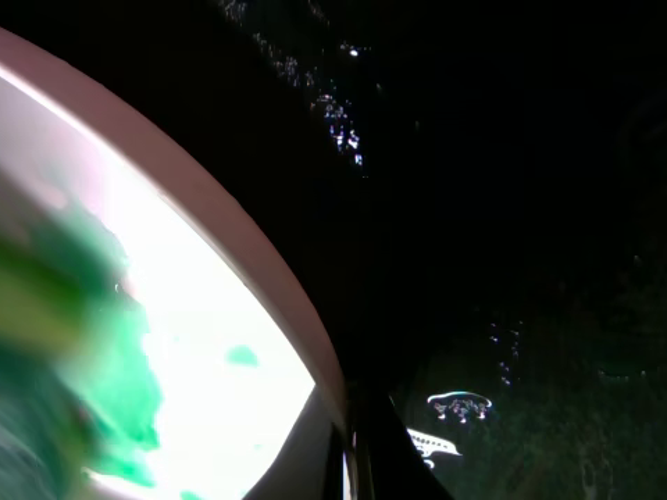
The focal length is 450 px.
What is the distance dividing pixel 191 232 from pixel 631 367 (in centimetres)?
8.2

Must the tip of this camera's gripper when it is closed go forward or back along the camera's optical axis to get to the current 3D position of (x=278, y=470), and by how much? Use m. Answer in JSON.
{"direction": "back", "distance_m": 0.036}

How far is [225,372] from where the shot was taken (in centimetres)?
10.6

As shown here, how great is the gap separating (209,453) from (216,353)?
0.040m

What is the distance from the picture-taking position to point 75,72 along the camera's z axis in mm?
77

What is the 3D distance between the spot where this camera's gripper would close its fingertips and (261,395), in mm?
21

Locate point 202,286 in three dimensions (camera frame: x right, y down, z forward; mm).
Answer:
(-27, 8, 94)

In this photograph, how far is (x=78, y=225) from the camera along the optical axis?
0.315 feet

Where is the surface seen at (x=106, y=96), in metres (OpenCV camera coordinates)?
(-0.039, -0.026, 0.077)

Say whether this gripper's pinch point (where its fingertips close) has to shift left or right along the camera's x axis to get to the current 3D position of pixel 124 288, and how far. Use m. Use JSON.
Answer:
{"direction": "left", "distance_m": 0.049}

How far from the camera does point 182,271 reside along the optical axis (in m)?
0.094

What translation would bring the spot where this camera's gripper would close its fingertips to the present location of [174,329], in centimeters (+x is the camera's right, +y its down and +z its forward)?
(-3.8, -1.6, 1.0)

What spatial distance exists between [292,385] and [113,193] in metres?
0.054

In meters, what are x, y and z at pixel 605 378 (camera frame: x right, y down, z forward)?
(0.048, 0.023, 0.078)

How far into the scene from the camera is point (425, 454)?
10.1 cm

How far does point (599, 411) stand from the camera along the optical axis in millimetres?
82

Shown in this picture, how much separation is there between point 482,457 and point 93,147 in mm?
101

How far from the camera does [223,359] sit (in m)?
0.104

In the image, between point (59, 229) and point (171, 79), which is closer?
point (171, 79)

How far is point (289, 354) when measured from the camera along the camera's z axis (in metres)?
0.095

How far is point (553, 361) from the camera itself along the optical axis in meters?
0.079

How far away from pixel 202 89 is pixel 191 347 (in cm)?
6.1

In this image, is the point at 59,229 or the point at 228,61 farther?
the point at 59,229
